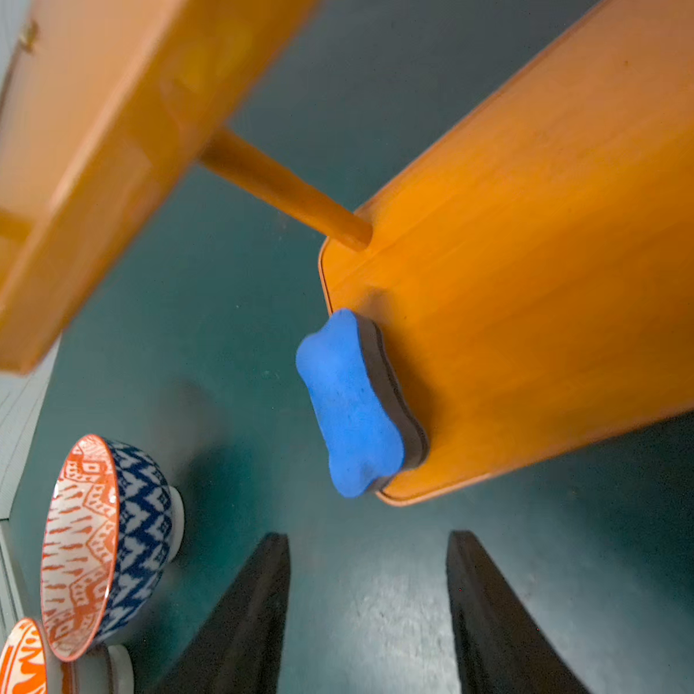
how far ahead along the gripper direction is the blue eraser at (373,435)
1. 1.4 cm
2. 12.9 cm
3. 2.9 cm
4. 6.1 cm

4. 6.1 cm

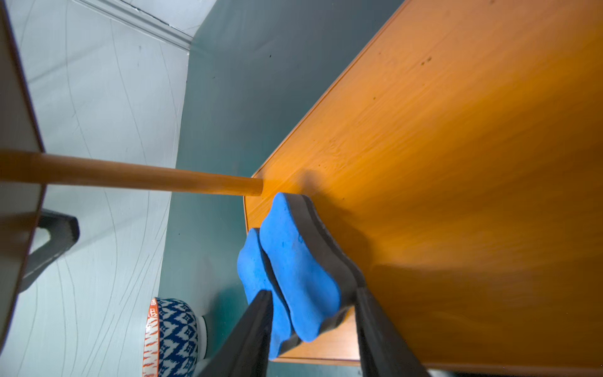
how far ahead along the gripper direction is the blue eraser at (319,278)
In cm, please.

0.7 cm

